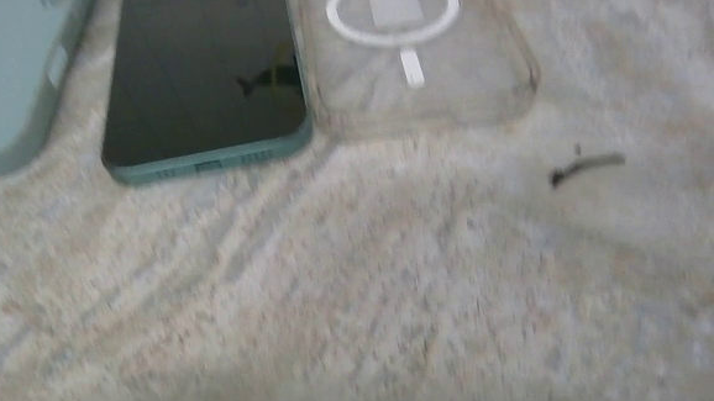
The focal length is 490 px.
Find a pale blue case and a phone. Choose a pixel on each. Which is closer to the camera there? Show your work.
Pale blue case: at (4, 26), depth ≈ 22.4 cm
Phone: at (208, 91), depth ≈ 16.9 cm
Depths: 16.9 < 22.4
Closer to the camera: phone
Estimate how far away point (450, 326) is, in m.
0.122
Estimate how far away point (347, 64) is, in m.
0.184
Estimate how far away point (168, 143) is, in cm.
15.7
